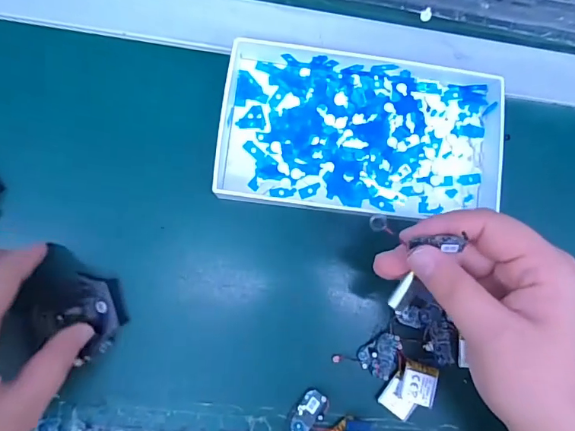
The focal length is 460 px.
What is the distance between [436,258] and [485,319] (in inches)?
1.32

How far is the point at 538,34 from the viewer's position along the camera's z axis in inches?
12.10

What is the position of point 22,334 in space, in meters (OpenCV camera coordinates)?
(-0.148, 0.067, 0.276)

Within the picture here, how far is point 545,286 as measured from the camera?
0.20 meters

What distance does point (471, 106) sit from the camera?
29.8cm

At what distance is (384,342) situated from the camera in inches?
11.19

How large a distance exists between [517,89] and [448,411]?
224mm

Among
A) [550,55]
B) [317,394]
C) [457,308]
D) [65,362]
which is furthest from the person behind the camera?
[550,55]

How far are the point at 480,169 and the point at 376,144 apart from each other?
7.3 cm

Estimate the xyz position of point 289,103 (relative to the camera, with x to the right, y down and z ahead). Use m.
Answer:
(0.002, -0.074, 0.301)

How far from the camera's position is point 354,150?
296 millimetres

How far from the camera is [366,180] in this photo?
29.6cm

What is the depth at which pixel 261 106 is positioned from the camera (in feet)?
0.99

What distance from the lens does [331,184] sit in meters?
0.30

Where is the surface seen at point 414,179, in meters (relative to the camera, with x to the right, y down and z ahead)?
(0.084, -0.024, 0.297)

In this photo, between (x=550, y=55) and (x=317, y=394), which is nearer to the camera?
(x=317, y=394)

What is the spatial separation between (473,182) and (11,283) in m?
0.27

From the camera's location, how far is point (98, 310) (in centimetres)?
28.4

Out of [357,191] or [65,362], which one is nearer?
[65,362]

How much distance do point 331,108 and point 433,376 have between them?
18.1cm

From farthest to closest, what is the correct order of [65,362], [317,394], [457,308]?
1. [317,394]
2. [65,362]
3. [457,308]

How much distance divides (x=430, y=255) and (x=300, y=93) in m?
0.15

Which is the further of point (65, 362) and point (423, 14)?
point (423, 14)
